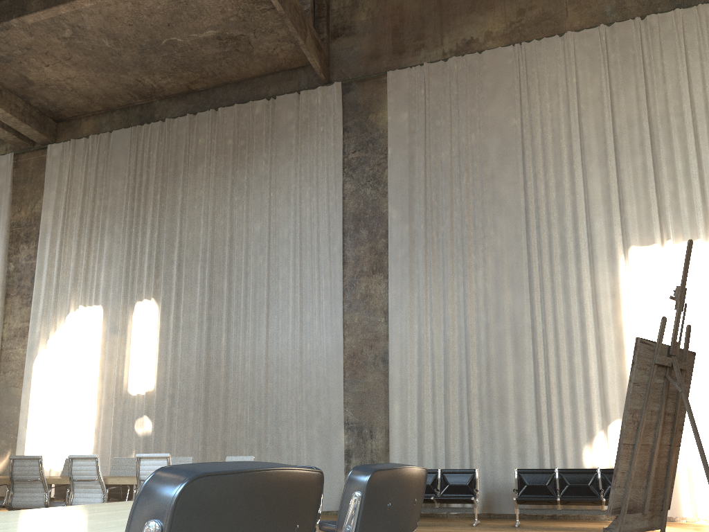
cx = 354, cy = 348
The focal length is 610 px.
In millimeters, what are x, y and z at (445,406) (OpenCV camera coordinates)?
(1603, 1032, 10715)

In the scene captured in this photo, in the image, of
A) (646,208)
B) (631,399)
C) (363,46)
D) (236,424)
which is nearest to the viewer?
(631,399)

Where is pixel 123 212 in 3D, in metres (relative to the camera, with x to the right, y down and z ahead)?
(-5.25, -3.09, 13.82)

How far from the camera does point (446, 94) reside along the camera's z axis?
11.7 m

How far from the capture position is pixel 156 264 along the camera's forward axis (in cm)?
1323

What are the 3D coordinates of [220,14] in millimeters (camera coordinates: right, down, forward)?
(-2557, -6374, 11613)

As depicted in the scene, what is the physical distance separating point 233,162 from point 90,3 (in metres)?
3.78

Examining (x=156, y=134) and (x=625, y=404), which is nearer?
(x=625, y=404)

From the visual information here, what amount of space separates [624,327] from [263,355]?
21.6ft

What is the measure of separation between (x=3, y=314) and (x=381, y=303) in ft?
31.1

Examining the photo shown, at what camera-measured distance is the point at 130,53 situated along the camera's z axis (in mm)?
12703

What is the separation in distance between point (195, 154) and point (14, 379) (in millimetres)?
6717

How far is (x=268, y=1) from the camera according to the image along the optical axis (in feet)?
37.1

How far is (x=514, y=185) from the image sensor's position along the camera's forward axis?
433 inches

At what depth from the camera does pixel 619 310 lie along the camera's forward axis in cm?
1002

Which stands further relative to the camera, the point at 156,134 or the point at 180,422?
the point at 156,134

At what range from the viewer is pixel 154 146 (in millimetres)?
13862

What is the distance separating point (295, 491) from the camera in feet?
4.17

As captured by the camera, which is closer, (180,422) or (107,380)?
(180,422)

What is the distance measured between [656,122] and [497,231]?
3150 mm

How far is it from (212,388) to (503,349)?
579 cm

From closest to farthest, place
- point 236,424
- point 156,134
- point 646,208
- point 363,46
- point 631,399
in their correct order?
point 631,399 < point 646,208 < point 236,424 < point 363,46 < point 156,134

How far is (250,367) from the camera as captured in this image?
12014mm
